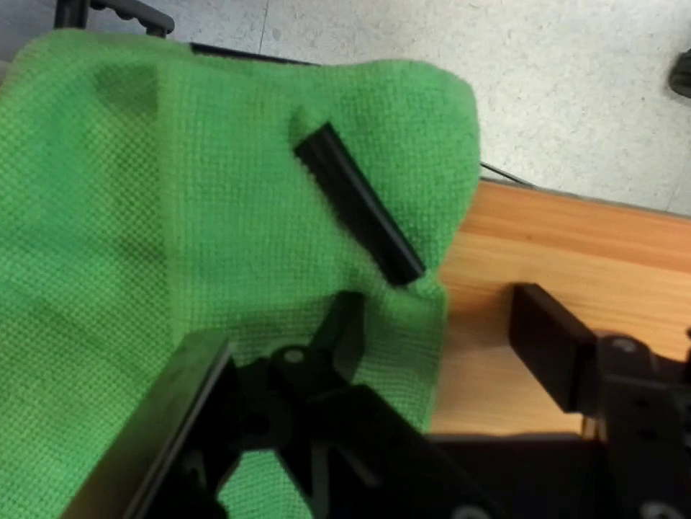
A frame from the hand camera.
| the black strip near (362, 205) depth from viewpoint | 14.2 centimeters |
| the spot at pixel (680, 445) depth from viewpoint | 8.1 centimeters |
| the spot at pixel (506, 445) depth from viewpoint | 9.4 centimeters |
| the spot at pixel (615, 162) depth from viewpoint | 77.0 centimeters |
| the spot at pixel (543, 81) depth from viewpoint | 73.5 centimeters |
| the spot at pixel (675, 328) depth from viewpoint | 16.8 centimeters |
